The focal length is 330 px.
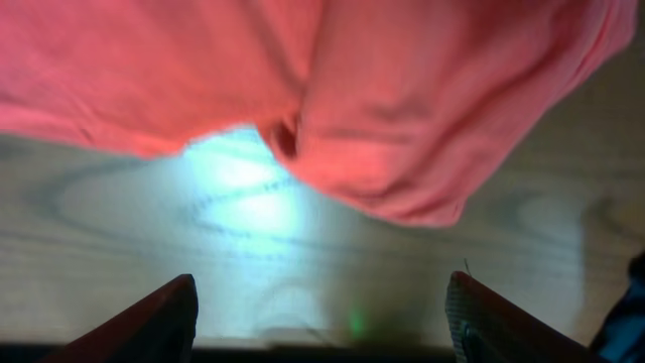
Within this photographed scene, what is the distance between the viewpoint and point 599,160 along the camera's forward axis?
0.749ft

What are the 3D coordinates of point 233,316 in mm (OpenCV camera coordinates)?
(-76, 120, 288)

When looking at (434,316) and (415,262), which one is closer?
(415,262)

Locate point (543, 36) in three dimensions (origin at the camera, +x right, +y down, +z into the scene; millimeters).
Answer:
(122, -78, 176)

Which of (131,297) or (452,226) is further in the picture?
(131,297)

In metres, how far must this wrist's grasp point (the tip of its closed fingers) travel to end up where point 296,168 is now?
0.13

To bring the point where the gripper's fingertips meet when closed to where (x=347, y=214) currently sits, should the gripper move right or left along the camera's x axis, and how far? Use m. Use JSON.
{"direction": "right", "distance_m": 0.020}

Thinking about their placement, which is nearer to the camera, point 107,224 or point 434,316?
point 107,224

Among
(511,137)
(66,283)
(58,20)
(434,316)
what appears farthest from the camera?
(434,316)

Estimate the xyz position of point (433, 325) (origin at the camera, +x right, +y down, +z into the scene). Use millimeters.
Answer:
(108, 137, 308)

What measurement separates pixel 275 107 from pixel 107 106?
99 millimetres

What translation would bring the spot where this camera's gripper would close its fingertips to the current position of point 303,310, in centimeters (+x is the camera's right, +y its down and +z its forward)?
(-1.4, 8.0, 19.4)

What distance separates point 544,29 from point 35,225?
1.142 feet

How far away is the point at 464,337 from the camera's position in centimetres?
8.5

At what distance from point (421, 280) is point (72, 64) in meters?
0.29

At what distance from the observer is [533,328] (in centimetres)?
6.3

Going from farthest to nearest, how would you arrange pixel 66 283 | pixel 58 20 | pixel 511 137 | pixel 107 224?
pixel 66 283
pixel 107 224
pixel 511 137
pixel 58 20

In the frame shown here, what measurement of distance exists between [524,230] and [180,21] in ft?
0.92

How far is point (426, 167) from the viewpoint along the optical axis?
8.49 inches

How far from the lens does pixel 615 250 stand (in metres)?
0.27

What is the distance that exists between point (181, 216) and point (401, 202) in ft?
0.51

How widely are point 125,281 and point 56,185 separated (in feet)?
0.30

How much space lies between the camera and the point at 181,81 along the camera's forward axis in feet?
0.61

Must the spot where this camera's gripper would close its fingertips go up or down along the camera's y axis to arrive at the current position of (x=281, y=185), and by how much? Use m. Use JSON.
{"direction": "up", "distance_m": 0.031}

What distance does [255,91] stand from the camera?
193mm

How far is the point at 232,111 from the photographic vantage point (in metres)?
0.20

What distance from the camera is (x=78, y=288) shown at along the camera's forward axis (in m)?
0.26
